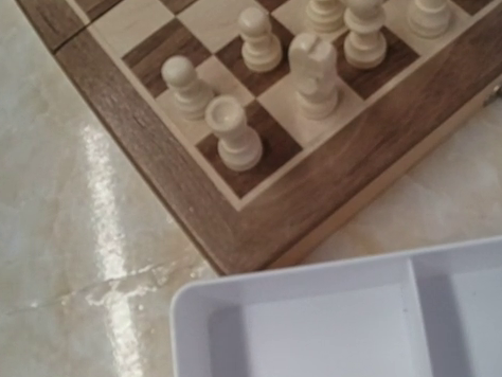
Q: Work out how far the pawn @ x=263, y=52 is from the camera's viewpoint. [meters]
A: Maybe 0.205 meters.
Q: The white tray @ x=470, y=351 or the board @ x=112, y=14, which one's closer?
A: Should be the white tray.
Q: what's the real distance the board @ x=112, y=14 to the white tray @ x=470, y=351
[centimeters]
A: Straight line: 21.1 centimeters.
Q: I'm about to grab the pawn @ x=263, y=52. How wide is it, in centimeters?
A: 1.4 centimeters, roughly.
